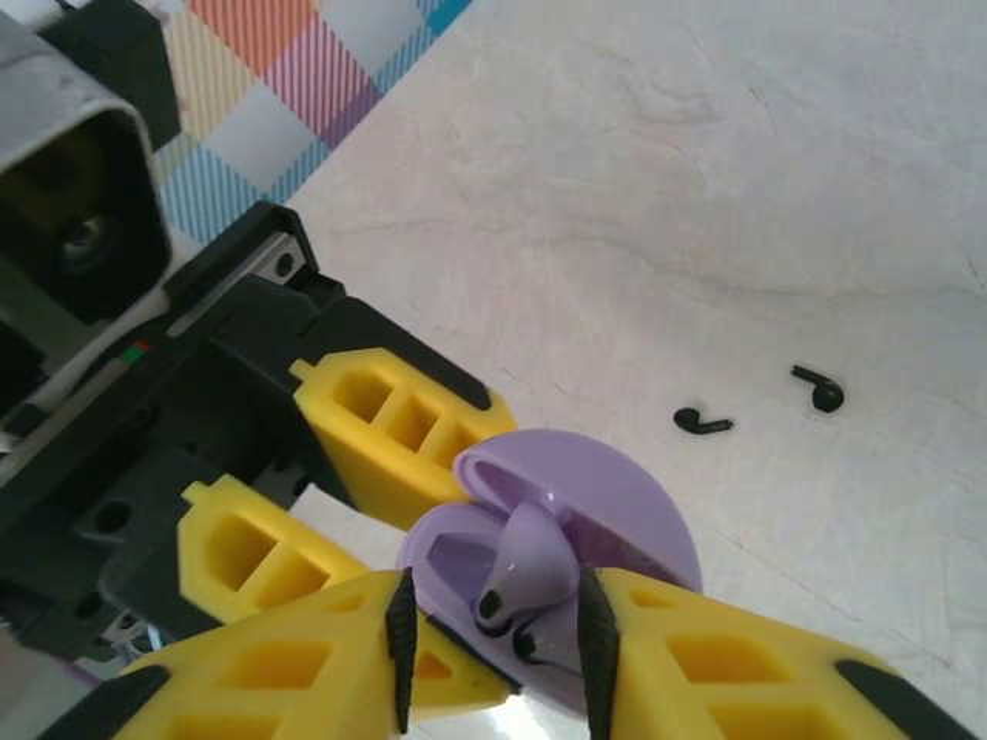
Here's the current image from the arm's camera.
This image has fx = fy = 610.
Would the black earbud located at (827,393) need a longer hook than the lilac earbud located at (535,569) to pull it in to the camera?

yes

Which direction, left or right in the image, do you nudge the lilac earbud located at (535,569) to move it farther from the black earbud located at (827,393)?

left

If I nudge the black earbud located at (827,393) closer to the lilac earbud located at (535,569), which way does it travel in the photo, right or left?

left

